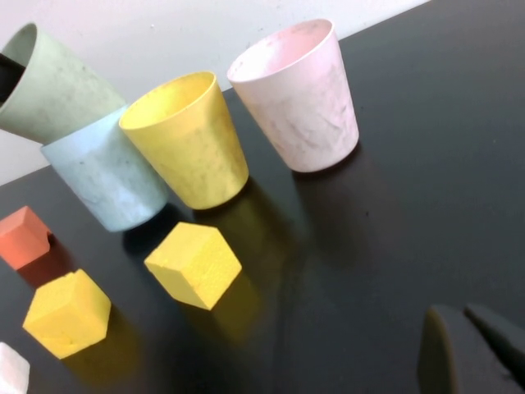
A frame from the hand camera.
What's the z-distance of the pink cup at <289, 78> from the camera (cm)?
27.2
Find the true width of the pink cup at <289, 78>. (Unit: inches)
2.3
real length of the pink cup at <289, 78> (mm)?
99
